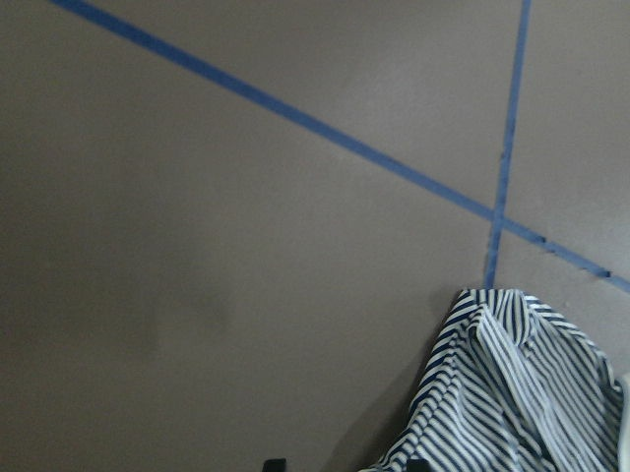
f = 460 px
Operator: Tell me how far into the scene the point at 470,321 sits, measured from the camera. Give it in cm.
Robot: 30.5
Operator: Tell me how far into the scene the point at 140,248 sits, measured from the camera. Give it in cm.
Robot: 23.5
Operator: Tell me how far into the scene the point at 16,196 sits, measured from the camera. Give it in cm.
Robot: 21.7
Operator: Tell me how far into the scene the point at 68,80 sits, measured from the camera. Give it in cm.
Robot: 23.5
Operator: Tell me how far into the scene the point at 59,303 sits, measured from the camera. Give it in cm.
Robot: 21.6
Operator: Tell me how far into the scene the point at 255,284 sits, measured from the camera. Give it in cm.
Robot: 25.6
